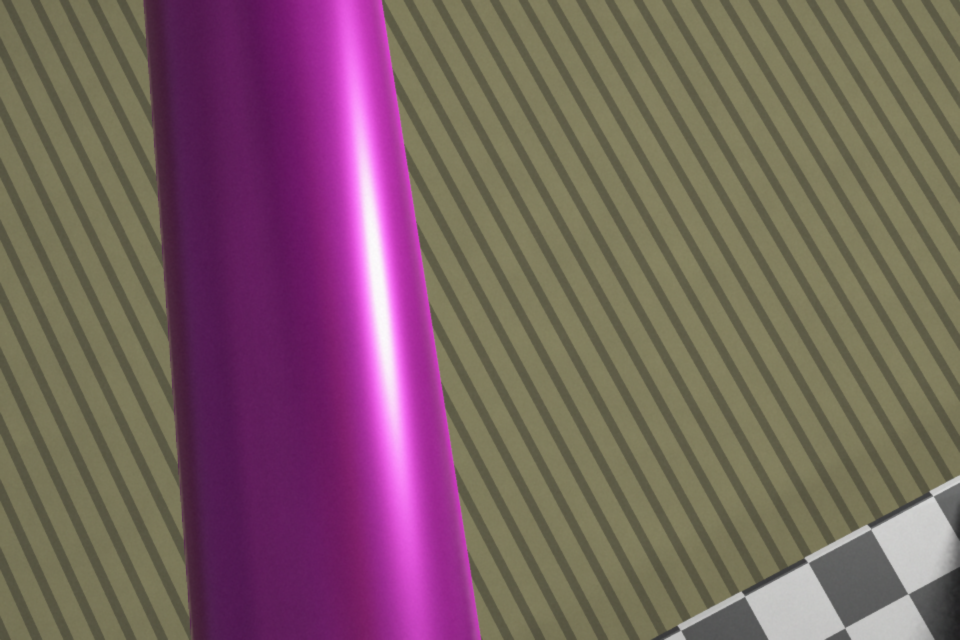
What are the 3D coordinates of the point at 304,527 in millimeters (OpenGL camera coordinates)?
(-29, -34, -301)

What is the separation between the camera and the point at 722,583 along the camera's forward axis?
1.610 meters

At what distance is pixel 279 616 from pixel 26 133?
1496mm

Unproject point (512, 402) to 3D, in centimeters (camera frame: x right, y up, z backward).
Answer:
(3.0, -7.5, -165.2)

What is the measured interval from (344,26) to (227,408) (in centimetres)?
8.7

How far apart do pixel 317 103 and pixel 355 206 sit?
2.3 cm

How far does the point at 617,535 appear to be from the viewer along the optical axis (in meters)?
1.621

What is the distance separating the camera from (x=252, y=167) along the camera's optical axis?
336 millimetres

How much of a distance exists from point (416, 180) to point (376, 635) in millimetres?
1425

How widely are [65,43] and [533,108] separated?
454 mm

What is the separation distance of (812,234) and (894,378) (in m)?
0.154

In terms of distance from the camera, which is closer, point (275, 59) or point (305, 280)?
point (305, 280)

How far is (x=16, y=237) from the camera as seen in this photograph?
5.553 feet

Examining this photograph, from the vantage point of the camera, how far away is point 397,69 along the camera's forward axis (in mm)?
1734

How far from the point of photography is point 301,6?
0.355 metres

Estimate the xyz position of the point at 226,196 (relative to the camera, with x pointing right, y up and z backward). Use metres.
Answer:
(-0.047, 0.023, -0.334)

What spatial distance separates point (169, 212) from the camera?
0.345 m

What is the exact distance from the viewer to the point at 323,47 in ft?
1.155

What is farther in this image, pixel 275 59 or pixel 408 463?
pixel 275 59

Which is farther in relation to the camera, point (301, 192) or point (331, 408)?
point (301, 192)

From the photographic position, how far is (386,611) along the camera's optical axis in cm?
29.5
